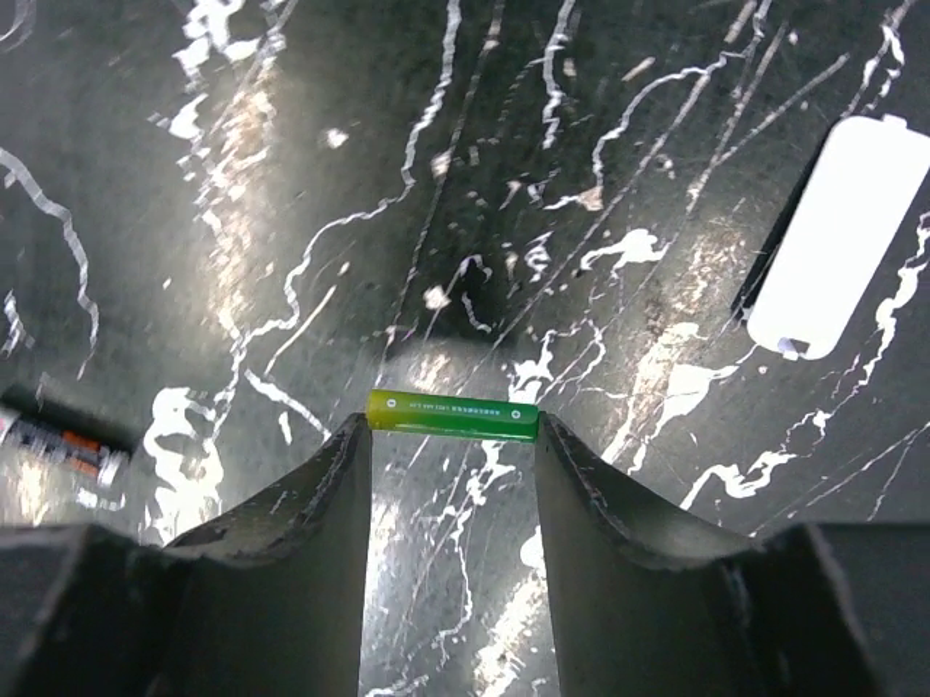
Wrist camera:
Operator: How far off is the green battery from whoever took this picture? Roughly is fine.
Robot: 14cm
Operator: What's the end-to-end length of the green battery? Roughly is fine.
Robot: 4cm
